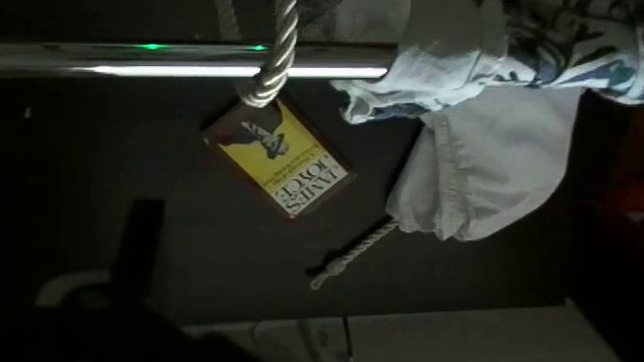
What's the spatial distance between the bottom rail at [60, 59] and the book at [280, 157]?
0.547 m
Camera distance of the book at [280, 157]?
0.918 m
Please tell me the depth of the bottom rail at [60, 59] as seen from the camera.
0.379 m
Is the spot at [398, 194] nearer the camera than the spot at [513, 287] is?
yes
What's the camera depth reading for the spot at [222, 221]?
0.969 m
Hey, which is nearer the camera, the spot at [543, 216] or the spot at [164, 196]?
the spot at [164, 196]
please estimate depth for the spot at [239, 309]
1.059 m
